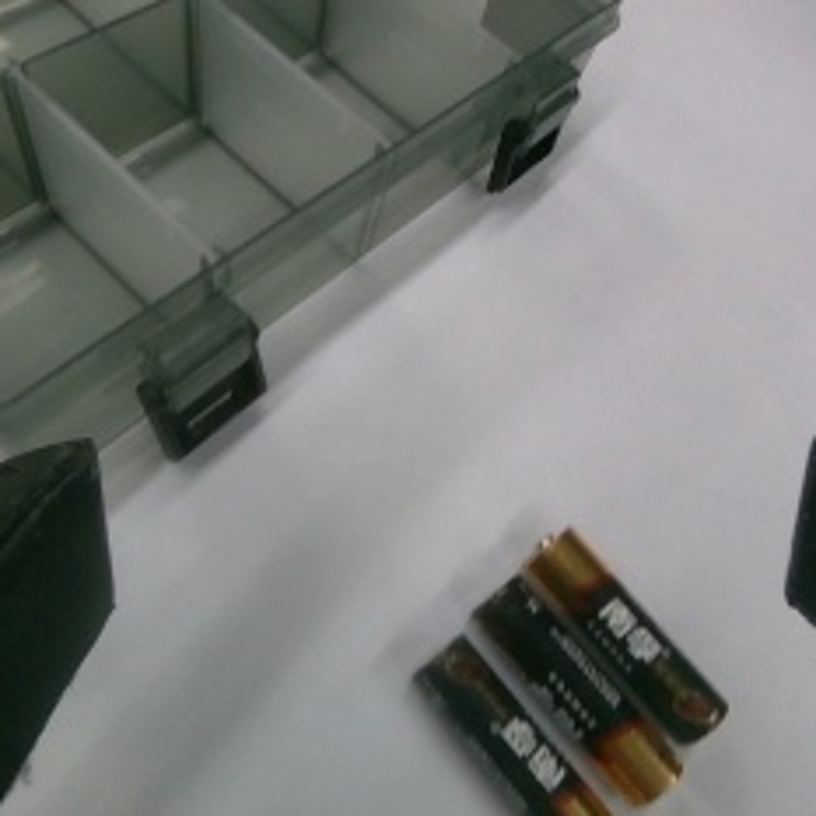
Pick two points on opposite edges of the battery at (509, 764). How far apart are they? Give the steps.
Physical span ≈ 1.4 cm
Edges: (490, 780), (544, 735)
Apparent span = √((544 − 490)² + (780 − 735)²) = 70 px
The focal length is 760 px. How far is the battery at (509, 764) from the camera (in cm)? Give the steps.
Depth = focal length × physical span / apparent span = 760 × 1.4 / 70 = 15.2 cm
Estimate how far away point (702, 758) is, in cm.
16.5
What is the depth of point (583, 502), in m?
0.185
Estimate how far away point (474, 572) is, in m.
0.172
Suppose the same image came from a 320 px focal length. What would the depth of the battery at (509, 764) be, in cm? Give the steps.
Depth = focal length × physical span / apparent span = 320 × 1.4 / 70 = 6.4 cm
